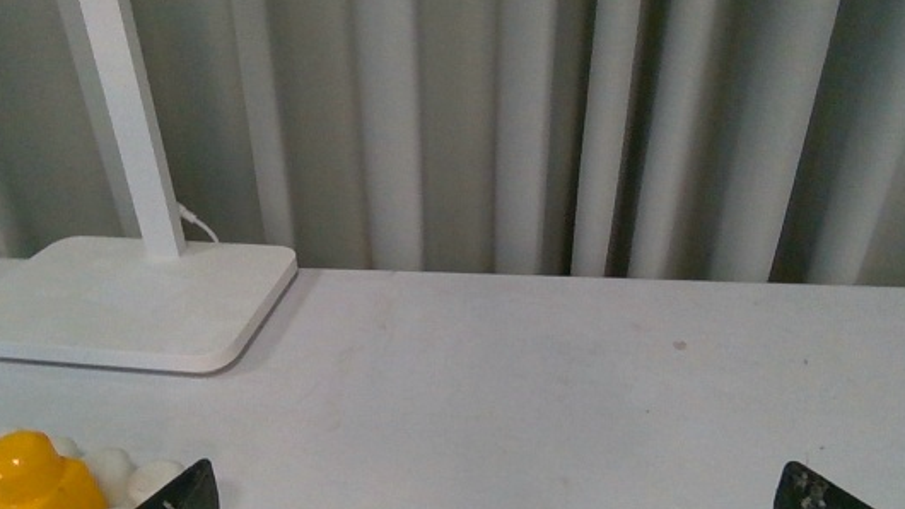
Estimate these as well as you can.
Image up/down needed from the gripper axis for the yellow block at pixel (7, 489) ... down
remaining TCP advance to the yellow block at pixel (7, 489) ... 4.3 inches
